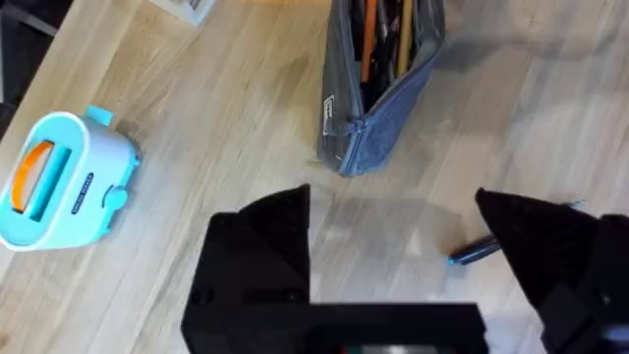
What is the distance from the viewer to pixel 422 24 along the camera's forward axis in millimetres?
353

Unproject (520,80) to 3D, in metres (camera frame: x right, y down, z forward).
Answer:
(0.227, -0.110, 0.390)

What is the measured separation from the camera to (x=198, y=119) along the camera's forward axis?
0.423 metres

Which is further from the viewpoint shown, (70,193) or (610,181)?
(610,181)

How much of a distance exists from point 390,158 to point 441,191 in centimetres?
6.4

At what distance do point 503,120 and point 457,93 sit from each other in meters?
0.056

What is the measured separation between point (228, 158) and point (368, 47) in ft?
0.640

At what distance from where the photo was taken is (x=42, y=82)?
0.456 meters

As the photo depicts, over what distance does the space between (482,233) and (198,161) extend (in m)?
0.322

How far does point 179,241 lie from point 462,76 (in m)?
0.367

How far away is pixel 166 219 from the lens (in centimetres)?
41.2

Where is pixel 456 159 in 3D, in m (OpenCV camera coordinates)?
(0.156, -0.023, 0.386)

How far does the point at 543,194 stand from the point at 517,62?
0.478 ft

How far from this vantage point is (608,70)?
381mm

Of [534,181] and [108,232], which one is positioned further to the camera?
[108,232]

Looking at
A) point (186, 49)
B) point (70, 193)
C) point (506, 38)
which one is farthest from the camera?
point (186, 49)

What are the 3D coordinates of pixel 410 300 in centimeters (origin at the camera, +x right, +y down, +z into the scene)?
(10.3, 12.4, 37.3)

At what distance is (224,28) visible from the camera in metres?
0.434

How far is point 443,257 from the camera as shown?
37.5 cm

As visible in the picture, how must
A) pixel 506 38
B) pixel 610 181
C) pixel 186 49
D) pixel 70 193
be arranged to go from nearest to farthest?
1. pixel 70 193
2. pixel 610 181
3. pixel 506 38
4. pixel 186 49

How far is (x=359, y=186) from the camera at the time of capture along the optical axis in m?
0.393

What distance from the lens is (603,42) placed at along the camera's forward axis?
1.265 ft
